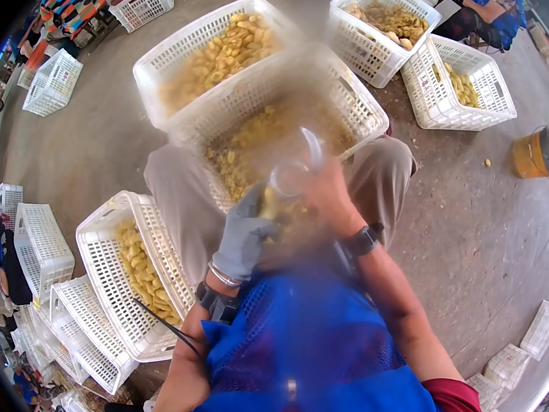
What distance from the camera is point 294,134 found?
0.808 m

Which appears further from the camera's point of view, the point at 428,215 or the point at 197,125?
the point at 428,215

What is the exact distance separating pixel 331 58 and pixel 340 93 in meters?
0.126

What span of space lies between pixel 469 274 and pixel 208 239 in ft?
3.974

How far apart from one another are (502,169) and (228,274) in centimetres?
156.1

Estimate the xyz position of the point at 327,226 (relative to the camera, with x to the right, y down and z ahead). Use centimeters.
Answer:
(7.7, 3.1, 31.7)

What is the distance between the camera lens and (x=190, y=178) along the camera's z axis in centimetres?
38.5

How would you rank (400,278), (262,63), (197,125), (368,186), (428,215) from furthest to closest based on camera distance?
1. (428,215)
2. (197,125)
3. (262,63)
4. (368,186)
5. (400,278)

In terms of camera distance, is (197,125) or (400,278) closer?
(400,278)

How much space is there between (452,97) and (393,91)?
30.9 centimetres

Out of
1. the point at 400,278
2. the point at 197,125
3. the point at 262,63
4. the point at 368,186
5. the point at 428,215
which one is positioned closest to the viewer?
the point at 400,278

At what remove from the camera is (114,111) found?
2.737 ft

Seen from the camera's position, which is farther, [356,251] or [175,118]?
[175,118]

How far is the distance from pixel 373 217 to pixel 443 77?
66.1 centimetres

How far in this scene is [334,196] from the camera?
301 millimetres

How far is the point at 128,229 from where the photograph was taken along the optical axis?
748 millimetres

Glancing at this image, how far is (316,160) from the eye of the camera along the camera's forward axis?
0.974 feet

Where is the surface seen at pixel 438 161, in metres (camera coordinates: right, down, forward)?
(0.725, -0.205, 0.782)

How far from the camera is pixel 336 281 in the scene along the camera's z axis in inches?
12.33

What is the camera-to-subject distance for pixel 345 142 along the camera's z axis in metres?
0.784

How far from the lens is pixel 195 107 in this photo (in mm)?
542

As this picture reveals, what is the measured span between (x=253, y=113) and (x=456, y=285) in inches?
47.86

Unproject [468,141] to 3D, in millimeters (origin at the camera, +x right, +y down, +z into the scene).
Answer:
(995, -352, 791)
